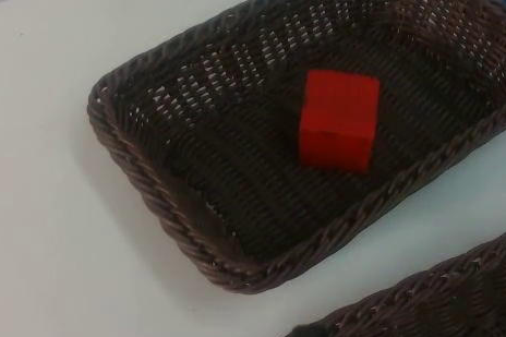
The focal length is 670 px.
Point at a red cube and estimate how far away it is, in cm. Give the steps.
Position in the image: (340, 100)
Edges: (332, 167), (344, 73)
Apparent size = sqrt((344 - 332)**2 + (167 - 73)**2) = 95 px
Real size ~ 6.6 cm
Distance from the camera = focal length * real size / apparent size = 670 * 6.6 / 95 = 46.5 cm
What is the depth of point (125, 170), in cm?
41.0
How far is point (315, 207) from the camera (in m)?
0.461
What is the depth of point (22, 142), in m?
0.496
